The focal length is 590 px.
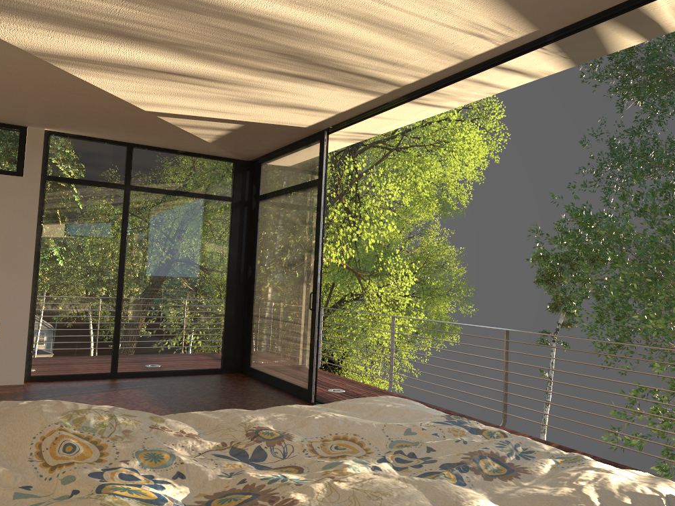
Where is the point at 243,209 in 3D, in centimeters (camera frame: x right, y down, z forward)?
(-110, -51, 706)

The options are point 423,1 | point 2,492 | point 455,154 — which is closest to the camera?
point 2,492

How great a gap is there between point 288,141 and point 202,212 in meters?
1.52

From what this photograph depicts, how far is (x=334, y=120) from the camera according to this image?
5102 mm

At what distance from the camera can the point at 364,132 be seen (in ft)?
19.2

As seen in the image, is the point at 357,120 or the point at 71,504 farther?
the point at 357,120

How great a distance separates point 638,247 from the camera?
8.55 m

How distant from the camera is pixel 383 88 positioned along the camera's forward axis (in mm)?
4069

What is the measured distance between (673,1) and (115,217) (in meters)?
5.45

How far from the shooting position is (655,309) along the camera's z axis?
575 cm

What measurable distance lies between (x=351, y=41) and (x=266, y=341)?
3.97m

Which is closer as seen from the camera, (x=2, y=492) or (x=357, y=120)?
(x=2, y=492)

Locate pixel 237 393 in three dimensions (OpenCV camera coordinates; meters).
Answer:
(-0.95, 1.33, 5.73)

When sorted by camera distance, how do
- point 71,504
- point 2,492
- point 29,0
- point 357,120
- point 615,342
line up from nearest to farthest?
1. point 71,504
2. point 2,492
3. point 29,0
4. point 615,342
5. point 357,120

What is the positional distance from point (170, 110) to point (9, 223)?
2.58m

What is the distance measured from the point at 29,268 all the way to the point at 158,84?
320 centimetres

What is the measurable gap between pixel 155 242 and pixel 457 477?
18.2 ft

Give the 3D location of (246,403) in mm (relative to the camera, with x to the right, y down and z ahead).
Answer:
(-791, 1319, 5280)

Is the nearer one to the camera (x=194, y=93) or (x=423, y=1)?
(x=423, y=1)

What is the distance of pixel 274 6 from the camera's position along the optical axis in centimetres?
253

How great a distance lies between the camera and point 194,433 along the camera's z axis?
1.87 m

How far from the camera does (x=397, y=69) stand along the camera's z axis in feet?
11.9

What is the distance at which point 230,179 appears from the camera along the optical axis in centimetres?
700
